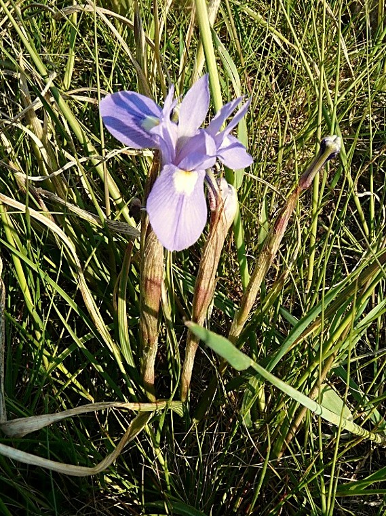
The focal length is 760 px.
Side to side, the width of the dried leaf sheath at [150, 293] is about 0.5cm.
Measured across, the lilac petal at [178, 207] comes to 1.3cm.
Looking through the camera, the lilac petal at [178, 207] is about 16.5cm away.
